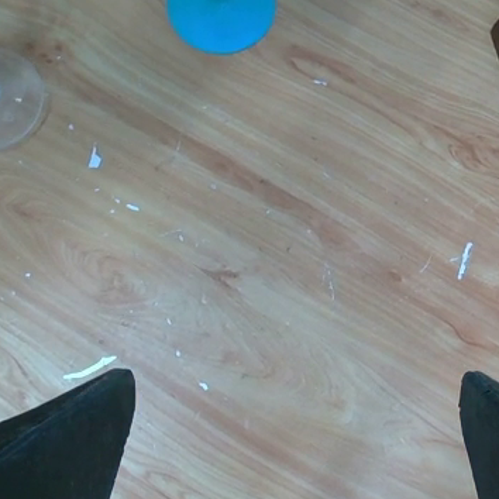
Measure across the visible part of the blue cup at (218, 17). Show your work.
Actual size ≈ 7.2 cm
Edge pixels: (169, 17), (274, 17)
Size in pixels = 274 - 169 = 105 px
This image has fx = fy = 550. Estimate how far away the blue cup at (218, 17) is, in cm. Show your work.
Depth = focal length · actual size / size in pixels = 550 · 7.2 / 105 = 37.7 cm
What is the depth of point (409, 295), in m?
0.356
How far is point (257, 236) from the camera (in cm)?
35.7
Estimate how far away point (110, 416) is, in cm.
13.3
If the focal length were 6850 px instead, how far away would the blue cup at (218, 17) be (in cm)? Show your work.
Depth = focal length · actual size / size in pixels = 6850 · 7.2 / 105 = 469.7 cm
